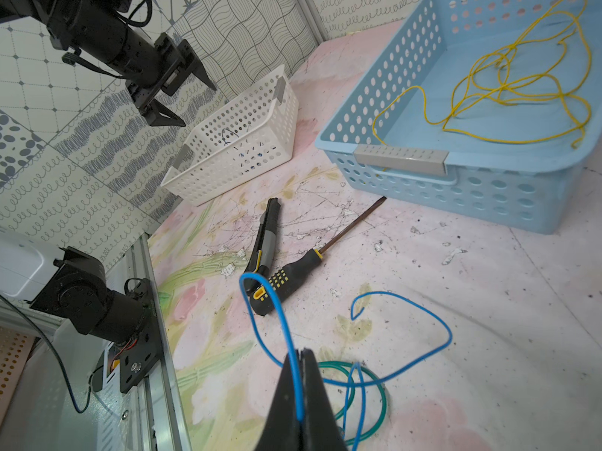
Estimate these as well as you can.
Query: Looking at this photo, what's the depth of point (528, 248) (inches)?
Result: 7.6 inches
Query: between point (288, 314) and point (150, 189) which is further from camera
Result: point (150, 189)
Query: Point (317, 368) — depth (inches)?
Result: 3.3 inches
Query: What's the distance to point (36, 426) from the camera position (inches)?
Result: 16.4 inches
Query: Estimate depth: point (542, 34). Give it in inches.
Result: 11.5 inches
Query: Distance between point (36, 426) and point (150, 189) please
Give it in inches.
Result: 18.0 inches
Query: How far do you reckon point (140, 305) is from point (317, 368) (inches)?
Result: 17.0 inches
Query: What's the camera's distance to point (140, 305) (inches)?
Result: 16.2 inches
